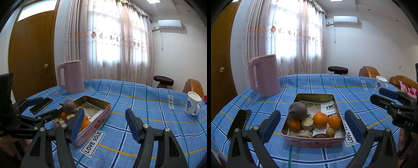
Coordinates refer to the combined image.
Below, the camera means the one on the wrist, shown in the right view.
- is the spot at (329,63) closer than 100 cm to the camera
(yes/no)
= no
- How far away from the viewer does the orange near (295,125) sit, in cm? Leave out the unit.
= 18.7
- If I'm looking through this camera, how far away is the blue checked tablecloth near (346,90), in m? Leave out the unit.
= 0.439
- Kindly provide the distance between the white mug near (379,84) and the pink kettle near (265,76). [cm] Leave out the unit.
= 70.6
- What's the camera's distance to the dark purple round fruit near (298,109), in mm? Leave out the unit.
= 189
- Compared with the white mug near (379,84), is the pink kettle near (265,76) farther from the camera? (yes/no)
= no
